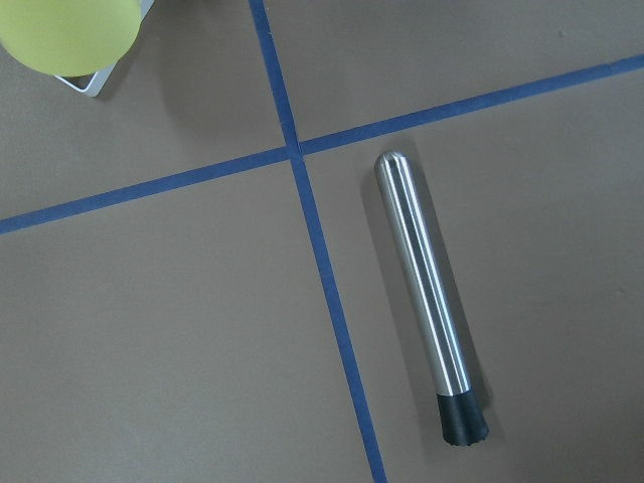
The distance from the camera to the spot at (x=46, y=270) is 13.3 in.
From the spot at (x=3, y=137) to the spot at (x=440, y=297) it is 13.0 in.
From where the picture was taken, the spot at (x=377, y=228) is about 13.4 in away.
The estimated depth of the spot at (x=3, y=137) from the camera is 13.1 in.
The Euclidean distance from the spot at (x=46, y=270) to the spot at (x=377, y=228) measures 9.5 in.
